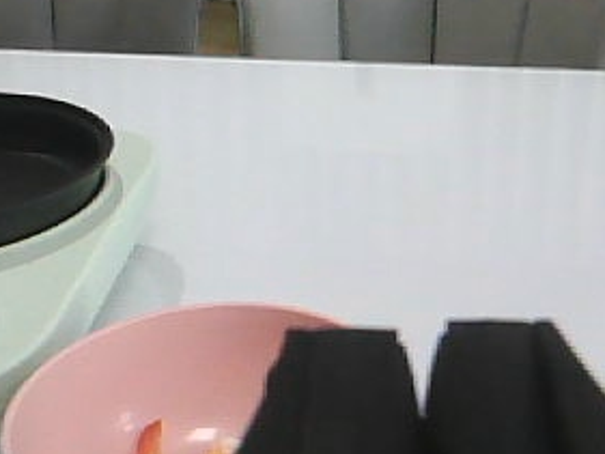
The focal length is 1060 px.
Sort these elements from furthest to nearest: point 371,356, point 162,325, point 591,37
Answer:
1. point 591,37
2. point 162,325
3. point 371,356

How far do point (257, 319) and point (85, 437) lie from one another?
2.91 inches

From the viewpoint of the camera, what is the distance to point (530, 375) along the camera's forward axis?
0.336 ft

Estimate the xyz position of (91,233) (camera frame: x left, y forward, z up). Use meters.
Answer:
(0.092, 0.479, -0.002)

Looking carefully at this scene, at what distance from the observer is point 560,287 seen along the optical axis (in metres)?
0.55

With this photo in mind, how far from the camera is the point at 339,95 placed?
82.8cm

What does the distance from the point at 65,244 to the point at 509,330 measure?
380 millimetres

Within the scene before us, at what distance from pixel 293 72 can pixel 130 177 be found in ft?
1.24

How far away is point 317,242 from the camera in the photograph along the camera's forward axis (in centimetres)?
60.1

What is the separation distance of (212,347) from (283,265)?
0.17 meters

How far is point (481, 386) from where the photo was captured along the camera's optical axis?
0.332 ft

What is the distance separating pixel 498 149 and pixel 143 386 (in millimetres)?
391

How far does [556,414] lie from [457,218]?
53.8 centimetres

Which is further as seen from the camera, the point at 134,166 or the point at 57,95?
the point at 57,95

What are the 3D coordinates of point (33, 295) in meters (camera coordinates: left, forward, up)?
(0.104, 0.429, -0.026)

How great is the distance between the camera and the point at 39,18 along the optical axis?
1813 mm

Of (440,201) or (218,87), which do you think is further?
(218,87)

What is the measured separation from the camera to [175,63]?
901mm

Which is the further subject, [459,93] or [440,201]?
[459,93]

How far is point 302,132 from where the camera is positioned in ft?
2.47

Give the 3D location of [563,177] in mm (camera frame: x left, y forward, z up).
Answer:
(-170, 684, 32)

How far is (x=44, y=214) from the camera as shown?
0.47 metres

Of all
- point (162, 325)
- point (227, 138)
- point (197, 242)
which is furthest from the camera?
point (227, 138)
